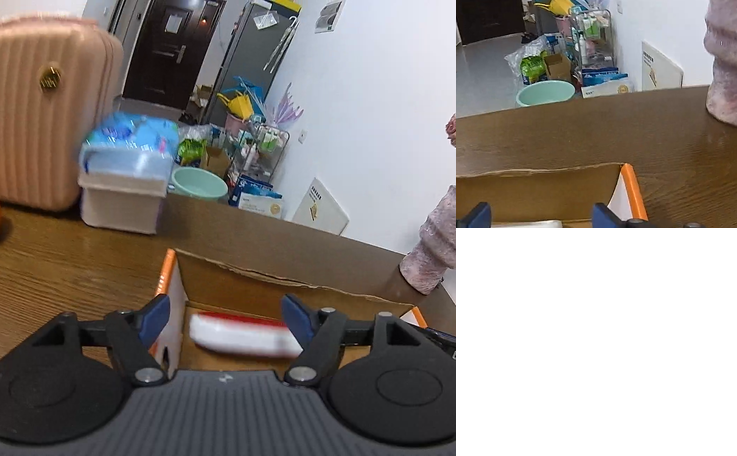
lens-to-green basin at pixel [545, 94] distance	1919 millimeters
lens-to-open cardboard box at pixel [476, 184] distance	203 millimeters
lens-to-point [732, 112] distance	360 millimeters
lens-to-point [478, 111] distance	2077 millimeters
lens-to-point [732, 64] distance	326 millimeters
